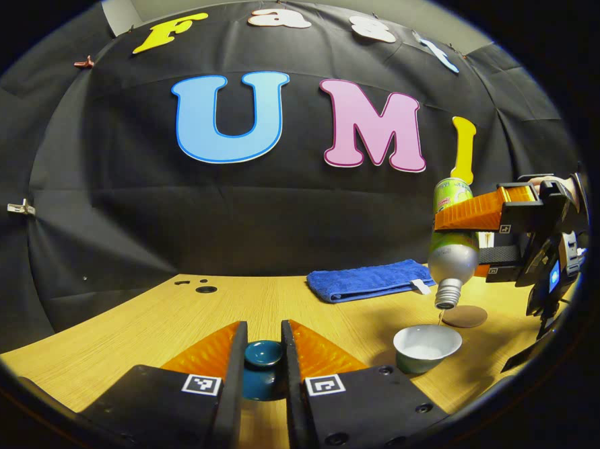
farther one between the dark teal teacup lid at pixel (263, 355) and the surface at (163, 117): the surface at (163, 117)
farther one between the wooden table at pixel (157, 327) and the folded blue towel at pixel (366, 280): the folded blue towel
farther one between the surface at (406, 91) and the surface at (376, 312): the surface at (406, 91)
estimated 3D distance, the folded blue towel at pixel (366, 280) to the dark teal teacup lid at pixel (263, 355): 0.46 m
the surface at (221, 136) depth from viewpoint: 0.50 m
